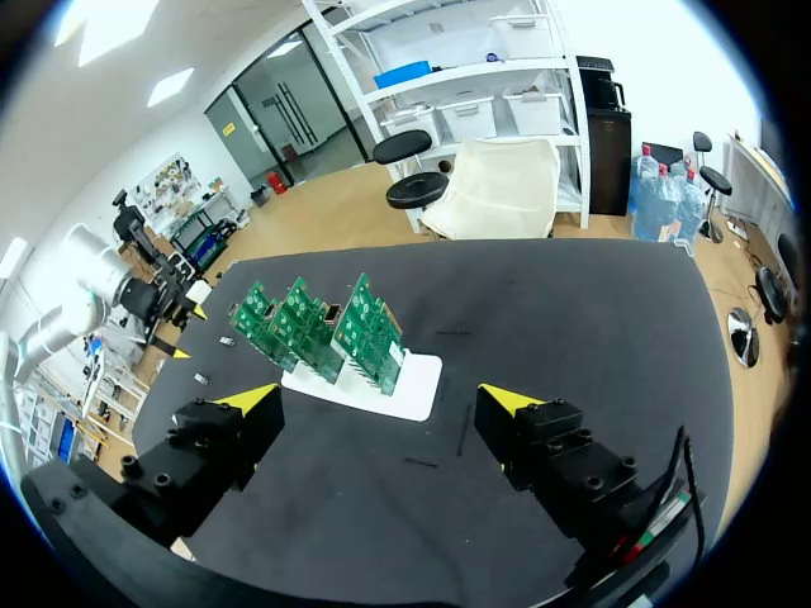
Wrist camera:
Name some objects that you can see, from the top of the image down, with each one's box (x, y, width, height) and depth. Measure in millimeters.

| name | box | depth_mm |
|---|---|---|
| blue plastic bin | [374, 61, 58, 28] | 943 |
| white plastic bin | [503, 90, 60, 46] | 913 |
| white plastic bin | [437, 94, 60, 48] | 1067 |
| white plastic bin | [380, 104, 61, 43] | 1133 |
| white storage shelf | [419, 122, 161, 38] | 1211 |
| black round stool | [373, 129, 76, 81] | 1153 |
| beige chair | [421, 139, 139, 100] | 1057 |
| white storage shelf | [556, 175, 26, 38] | 1178 |
| green circuit board | [332, 274, 72, 121] | 225 |
| green circuit board | [270, 277, 73, 107] | 258 |
| green circuit board | [229, 281, 69, 91] | 281 |

